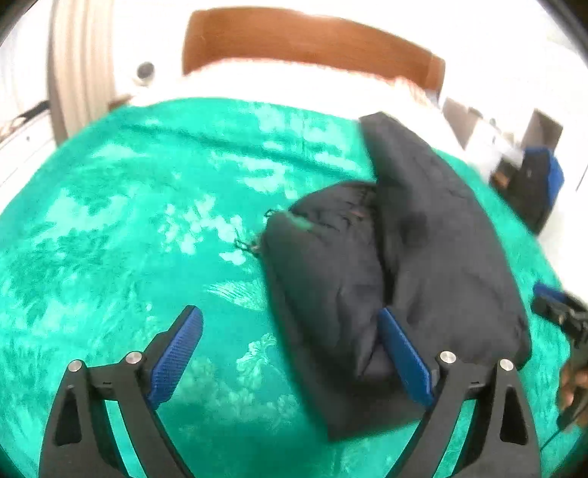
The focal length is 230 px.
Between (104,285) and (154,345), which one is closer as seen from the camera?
(154,345)

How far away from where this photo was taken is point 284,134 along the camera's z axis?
20.33 inches

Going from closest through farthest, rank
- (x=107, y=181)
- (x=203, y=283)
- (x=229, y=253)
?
(x=203, y=283) → (x=229, y=253) → (x=107, y=181)

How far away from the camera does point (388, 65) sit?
113.2cm

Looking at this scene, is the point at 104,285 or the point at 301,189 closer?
the point at 104,285

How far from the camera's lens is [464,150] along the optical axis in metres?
1.199

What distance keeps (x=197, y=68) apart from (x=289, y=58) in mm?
594

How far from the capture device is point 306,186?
36.7cm

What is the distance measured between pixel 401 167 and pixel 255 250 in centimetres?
17.0

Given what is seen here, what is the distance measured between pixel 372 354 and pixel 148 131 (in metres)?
0.568

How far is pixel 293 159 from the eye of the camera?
420 millimetres

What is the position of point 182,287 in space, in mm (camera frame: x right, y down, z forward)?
(-108, 47, 209)

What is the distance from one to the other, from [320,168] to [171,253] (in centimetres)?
29.4

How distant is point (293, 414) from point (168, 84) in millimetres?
1923

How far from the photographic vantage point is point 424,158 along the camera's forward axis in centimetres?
17.7

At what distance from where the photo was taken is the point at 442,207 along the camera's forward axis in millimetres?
150

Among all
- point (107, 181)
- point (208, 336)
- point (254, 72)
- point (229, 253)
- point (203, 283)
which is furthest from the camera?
point (254, 72)

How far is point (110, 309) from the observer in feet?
0.557

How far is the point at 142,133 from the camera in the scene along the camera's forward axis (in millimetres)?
412

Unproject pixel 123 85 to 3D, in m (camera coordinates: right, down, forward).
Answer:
(-1.264, -1.168, 1.141)

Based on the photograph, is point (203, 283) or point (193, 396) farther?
point (203, 283)

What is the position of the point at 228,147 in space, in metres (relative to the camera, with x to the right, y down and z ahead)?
(-0.124, -0.176, 0.419)

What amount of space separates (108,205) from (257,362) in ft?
0.968
